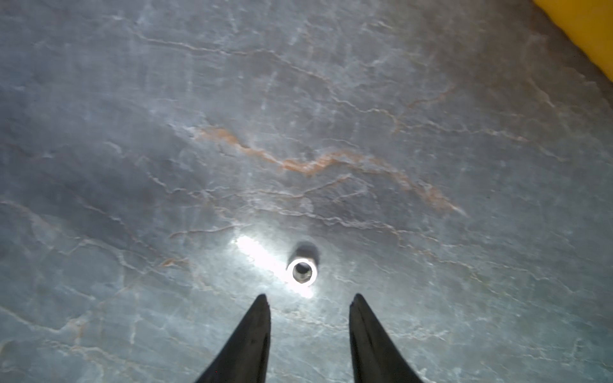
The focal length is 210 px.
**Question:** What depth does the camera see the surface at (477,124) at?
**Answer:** About 0.129 metres.

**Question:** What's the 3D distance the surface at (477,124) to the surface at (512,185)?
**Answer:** About 0.044 metres.

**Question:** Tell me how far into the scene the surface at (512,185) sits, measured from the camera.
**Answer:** About 0.135 metres.

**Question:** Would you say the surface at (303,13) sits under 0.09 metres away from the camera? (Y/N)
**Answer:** N.

